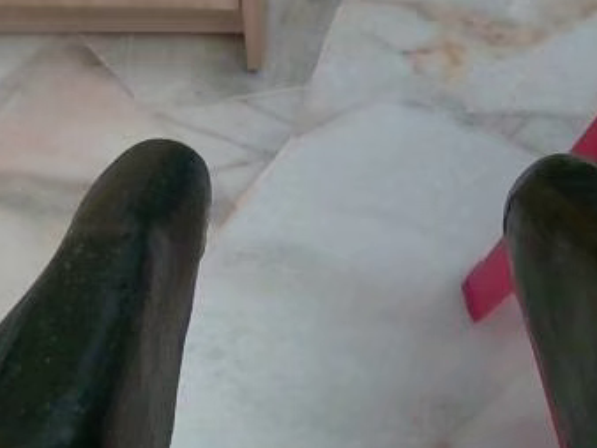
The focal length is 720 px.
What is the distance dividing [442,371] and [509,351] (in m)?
0.062

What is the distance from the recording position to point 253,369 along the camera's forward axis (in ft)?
2.001

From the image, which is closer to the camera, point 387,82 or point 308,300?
point 308,300

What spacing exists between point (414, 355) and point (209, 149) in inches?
11.59

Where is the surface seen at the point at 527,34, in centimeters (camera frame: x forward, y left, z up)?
(82.7, -27.5, 22.6)

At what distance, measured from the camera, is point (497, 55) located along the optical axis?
0.808 meters

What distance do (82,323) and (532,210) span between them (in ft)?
0.199

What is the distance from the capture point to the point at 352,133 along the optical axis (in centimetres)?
74.7

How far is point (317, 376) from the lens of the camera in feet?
1.988

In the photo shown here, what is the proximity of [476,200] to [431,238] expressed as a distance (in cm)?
6.6

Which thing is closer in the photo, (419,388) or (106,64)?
(419,388)

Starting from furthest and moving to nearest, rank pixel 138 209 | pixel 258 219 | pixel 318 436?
pixel 258 219, pixel 318 436, pixel 138 209

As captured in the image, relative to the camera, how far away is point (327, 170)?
2.361ft

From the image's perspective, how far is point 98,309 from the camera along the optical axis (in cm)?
6.5

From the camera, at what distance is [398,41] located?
0.819 meters

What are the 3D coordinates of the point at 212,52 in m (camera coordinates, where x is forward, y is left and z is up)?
(0.809, 0.097, 0.198)

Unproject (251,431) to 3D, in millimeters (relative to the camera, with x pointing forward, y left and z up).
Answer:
(582, 36, -165)

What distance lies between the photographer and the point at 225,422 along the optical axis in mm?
586

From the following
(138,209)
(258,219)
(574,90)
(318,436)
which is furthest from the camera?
(574,90)

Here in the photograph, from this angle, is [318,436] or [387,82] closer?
[318,436]

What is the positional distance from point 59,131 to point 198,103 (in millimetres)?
150

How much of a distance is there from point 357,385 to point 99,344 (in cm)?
55.8

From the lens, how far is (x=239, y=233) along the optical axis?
681 mm
